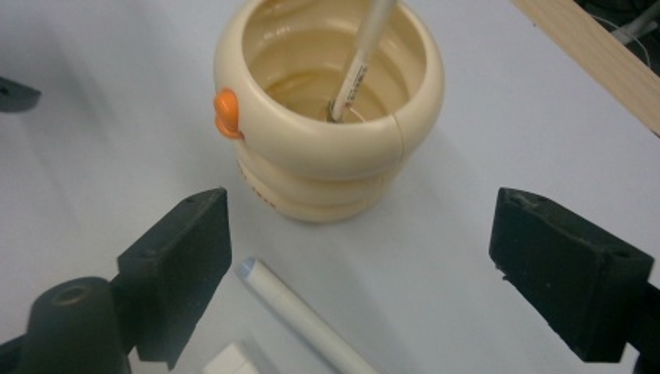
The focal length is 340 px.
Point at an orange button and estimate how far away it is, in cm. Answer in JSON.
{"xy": [226, 102], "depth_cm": 13.1}
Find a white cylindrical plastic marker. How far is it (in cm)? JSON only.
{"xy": [290, 307], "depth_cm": 18.5}
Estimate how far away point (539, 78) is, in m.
0.28
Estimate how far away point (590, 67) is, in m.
0.32
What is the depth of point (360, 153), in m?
0.13
